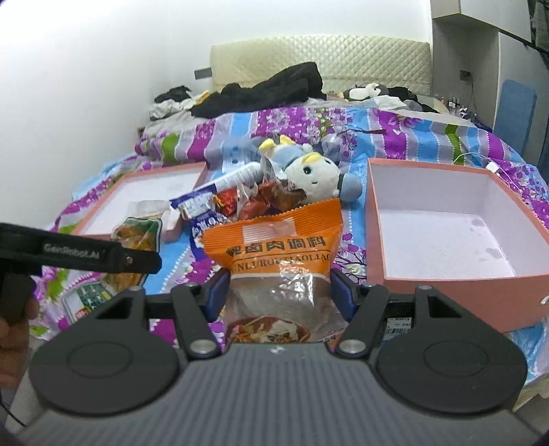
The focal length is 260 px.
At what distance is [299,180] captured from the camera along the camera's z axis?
53.0 centimetres

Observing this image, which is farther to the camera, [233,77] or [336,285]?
[233,77]

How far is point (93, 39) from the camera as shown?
1.002 metres

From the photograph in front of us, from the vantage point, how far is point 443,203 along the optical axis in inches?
19.62

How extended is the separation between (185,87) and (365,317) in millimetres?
2467

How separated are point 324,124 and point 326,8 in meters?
1.590

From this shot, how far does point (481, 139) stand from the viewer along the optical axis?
68.3 cm

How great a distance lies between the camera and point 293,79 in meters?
1.071

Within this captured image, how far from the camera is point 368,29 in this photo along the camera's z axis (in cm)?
158.0

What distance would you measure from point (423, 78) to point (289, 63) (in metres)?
1.119

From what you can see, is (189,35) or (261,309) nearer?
(261,309)

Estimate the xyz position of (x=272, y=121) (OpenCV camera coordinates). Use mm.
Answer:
(-21, -304, 821)

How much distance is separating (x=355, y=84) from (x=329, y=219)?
2.003 meters

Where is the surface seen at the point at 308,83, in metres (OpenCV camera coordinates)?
(0.142, -0.620, 1.114)

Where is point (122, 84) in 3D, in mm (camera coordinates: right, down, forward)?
(-1132, -920, 1412)

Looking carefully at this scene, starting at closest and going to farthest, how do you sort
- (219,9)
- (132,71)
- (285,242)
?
(285,242) → (132,71) → (219,9)

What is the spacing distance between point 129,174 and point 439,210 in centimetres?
94.4

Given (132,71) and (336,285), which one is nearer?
(336,285)

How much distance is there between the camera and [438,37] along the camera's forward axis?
142.1cm

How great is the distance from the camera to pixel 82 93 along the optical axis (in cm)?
105.3

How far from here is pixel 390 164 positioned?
490mm

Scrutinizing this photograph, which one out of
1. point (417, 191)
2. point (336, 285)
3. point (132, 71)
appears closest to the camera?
point (336, 285)

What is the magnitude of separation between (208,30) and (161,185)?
1.852 meters
